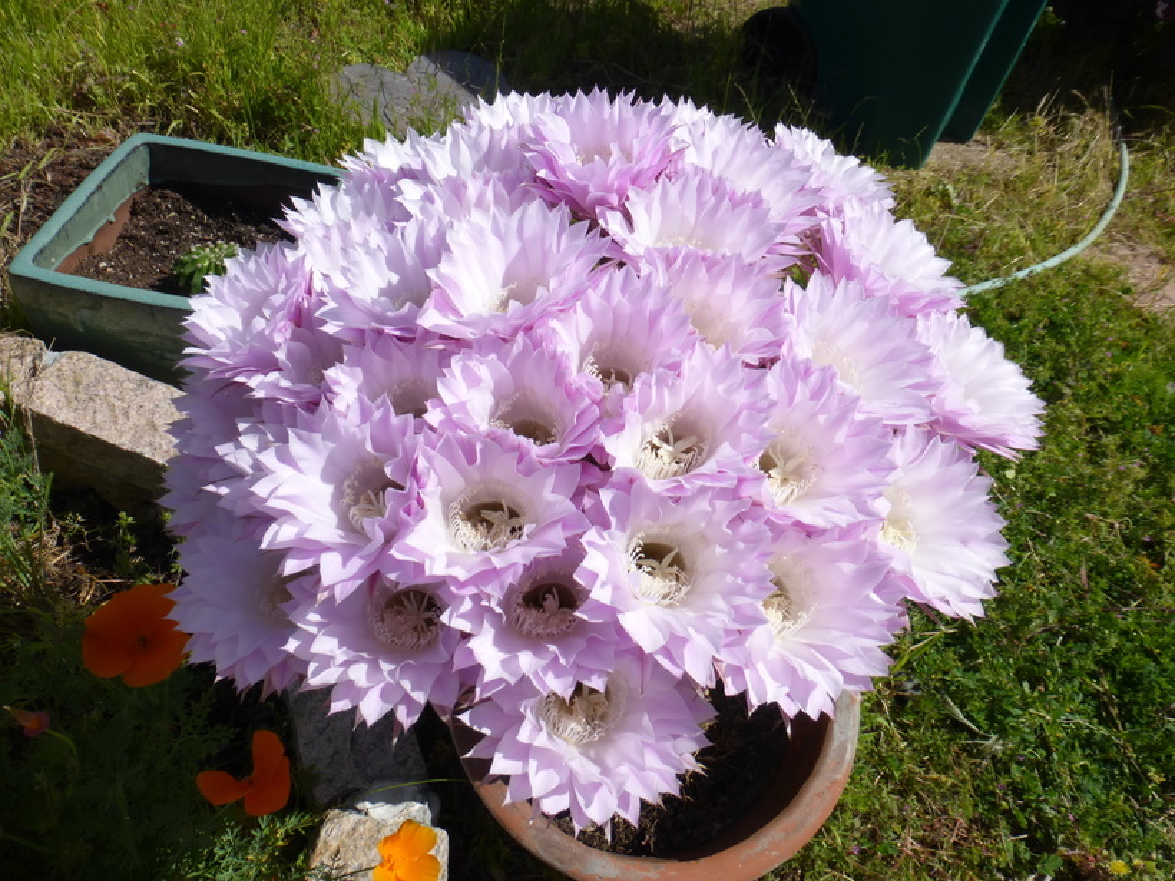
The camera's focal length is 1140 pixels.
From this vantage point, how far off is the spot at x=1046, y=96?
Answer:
6.8 ft
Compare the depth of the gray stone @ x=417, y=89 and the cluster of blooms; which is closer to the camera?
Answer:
the cluster of blooms
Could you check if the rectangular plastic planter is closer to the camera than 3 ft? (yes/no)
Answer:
no
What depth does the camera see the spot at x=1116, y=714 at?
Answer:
4.2 ft
